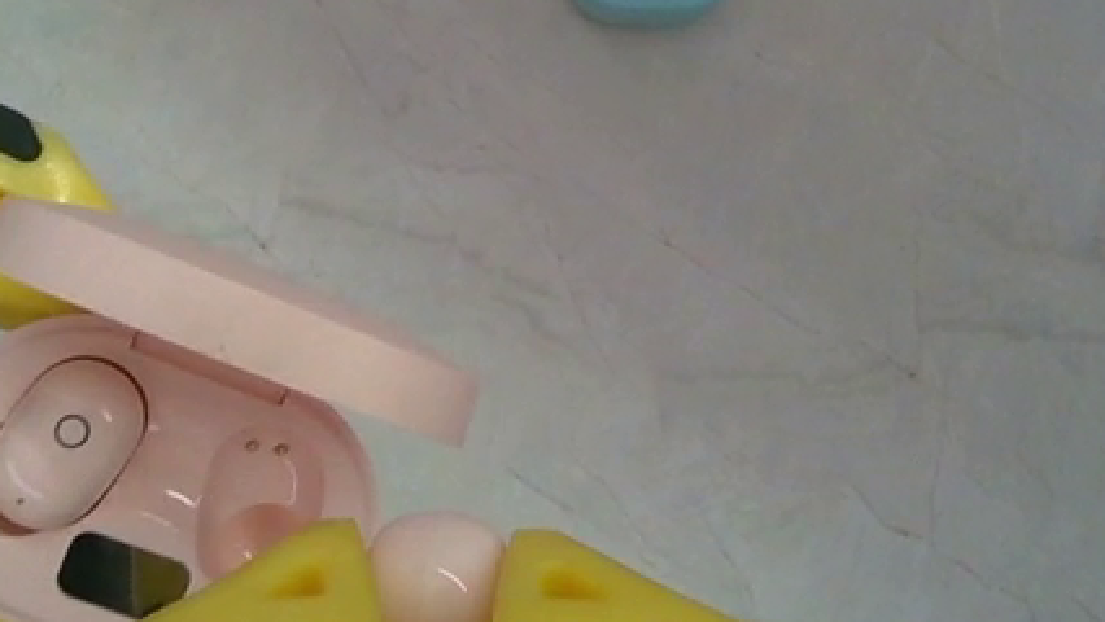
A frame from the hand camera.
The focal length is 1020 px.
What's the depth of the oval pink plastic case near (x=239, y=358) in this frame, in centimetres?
9.8 centimetres
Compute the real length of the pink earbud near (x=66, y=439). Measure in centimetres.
2.1 centimetres
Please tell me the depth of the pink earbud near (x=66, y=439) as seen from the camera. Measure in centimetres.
12.0 centimetres
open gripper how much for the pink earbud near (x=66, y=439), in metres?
0.015 metres
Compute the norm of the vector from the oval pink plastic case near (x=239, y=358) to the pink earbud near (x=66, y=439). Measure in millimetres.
36 millimetres
